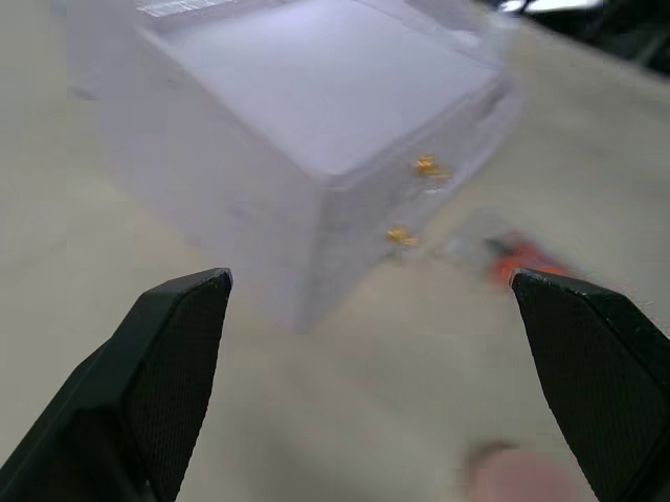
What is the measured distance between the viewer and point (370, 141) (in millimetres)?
183

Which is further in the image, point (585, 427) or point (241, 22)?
point (241, 22)

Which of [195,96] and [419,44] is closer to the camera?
[195,96]

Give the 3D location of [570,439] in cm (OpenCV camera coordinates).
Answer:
(4.5, 3.6, 7.7)

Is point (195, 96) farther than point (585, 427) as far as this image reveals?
Yes

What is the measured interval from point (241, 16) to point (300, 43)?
41 mm

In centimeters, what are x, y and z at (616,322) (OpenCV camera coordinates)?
(4.7, 1.2, 6.7)

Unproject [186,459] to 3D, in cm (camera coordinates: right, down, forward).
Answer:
(-2.6, 3.7, 7.2)

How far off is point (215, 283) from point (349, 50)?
0.198 meters

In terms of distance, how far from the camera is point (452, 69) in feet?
0.810

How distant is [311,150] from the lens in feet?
0.560

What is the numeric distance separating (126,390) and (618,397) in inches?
2.91

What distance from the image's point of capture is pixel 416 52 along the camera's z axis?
25.3cm

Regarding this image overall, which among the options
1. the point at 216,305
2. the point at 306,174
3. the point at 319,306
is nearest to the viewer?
the point at 216,305

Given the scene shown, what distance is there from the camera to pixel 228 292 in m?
0.099

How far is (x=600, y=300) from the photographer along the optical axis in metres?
0.072

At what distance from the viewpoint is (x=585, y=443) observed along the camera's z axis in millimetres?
72

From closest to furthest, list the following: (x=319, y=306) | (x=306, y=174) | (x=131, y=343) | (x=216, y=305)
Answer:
(x=131, y=343) → (x=216, y=305) → (x=306, y=174) → (x=319, y=306)

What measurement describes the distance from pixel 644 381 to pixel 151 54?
204 mm

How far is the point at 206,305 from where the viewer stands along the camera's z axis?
0.276 feet

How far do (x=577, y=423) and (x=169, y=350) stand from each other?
0.241ft

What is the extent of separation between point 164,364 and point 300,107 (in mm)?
153

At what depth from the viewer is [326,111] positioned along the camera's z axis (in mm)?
194
